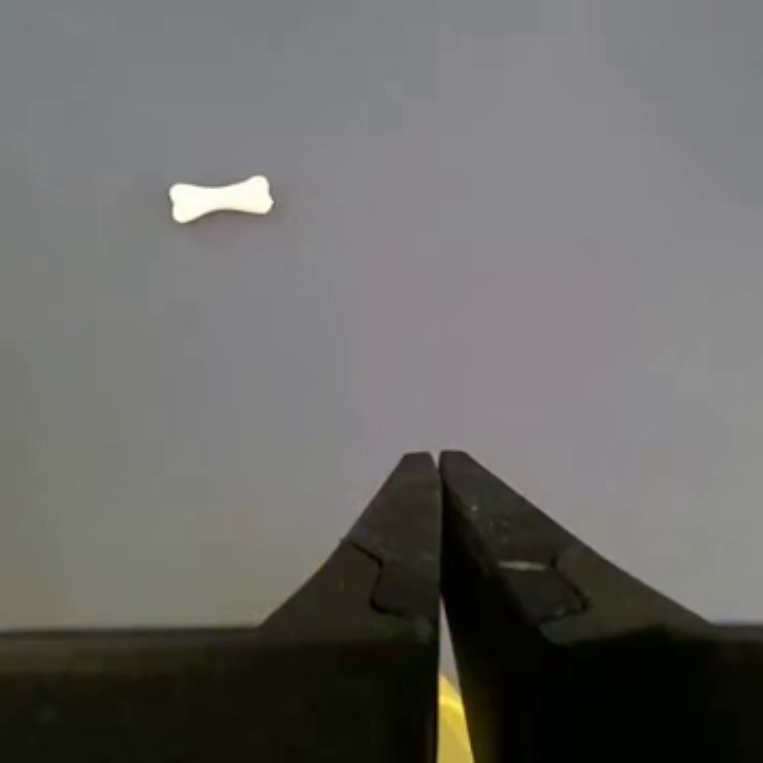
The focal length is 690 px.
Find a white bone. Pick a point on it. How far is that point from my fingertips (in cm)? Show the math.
Where the fingertips would meet: at (434, 499), depth ≈ 10.9 cm
White bone: at (244, 198), depth ≈ 17.8 cm
Forward = object depth − fingertip depth = 17.8 − 10.9 = 6.9 cm
Right of the fingertips ≈ -4.2 cm
Down from the fingertips ≈ -6.6 cm
Total distance = √(forward² + right² + down²) = √(6.9² + (-4.2)² + (-6.6)²) = 10.4 cm
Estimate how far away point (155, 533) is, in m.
0.185
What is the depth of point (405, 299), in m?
0.193
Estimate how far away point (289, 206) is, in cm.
18.3
